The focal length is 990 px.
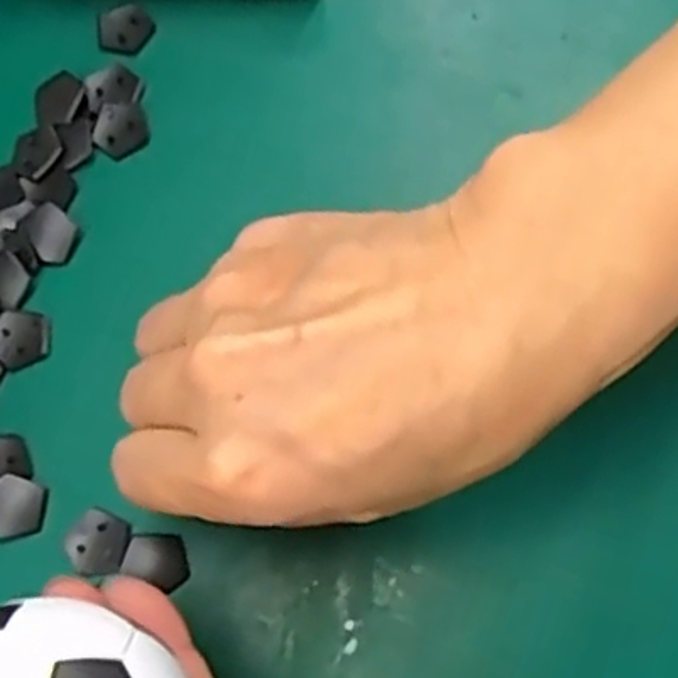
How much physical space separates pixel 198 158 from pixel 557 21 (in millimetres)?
128

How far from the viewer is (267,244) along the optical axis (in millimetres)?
234

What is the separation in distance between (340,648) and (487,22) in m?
0.210

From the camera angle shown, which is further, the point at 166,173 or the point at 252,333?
the point at 166,173

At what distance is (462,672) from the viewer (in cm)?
27.5

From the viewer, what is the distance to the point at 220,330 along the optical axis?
21.9 cm

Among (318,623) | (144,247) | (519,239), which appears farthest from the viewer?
(144,247)

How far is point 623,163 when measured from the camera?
8.20 inches

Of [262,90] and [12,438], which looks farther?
[262,90]

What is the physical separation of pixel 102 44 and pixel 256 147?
65mm

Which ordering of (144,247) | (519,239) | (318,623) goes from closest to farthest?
(519,239) → (318,623) → (144,247)

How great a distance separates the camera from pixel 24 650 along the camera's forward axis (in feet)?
0.605

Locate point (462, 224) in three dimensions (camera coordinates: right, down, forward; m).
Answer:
(0.027, -0.025, 0.216)

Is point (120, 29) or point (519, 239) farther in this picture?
point (120, 29)

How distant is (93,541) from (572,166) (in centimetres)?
17.3

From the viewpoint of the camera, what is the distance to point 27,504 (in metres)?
0.298

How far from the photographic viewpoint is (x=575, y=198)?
206 millimetres

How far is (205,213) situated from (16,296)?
0.065 meters

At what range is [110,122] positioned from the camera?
0.333m

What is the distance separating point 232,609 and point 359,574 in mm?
38

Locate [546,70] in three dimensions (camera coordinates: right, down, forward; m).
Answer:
(0.069, -0.089, 0.330)

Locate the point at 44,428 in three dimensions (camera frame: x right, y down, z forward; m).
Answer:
(-0.089, 0.027, 0.305)

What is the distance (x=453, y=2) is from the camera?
0.344m
